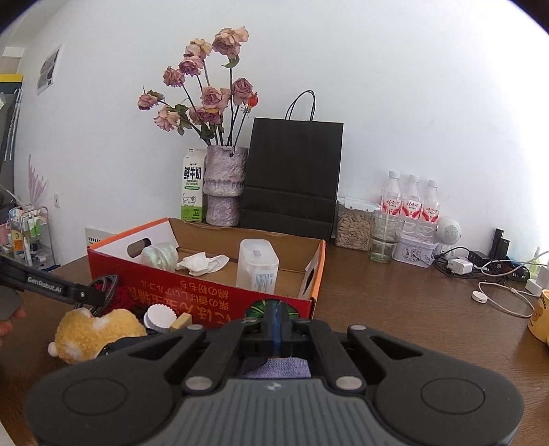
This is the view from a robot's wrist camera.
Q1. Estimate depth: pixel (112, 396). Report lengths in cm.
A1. Estimated at 4.3 centimetres.

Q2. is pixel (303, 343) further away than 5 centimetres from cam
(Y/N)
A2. Y

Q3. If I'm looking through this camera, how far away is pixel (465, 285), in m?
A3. 0.472 metres, roughly.

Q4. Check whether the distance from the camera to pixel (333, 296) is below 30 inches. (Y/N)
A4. Y

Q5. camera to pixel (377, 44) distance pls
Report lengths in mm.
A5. Estimated at 551 millimetres.

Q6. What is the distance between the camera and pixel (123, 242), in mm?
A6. It's roughly 375 millimetres from the lens.

